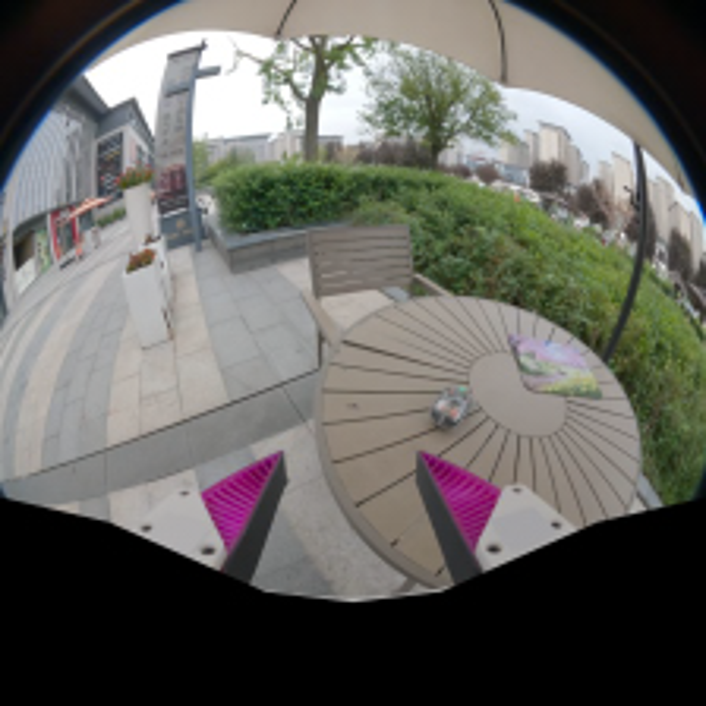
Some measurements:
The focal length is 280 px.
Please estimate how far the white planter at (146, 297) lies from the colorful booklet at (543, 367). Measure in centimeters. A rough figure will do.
244 cm

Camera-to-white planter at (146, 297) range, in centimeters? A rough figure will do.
169 cm

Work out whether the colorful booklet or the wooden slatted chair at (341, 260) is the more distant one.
The wooden slatted chair

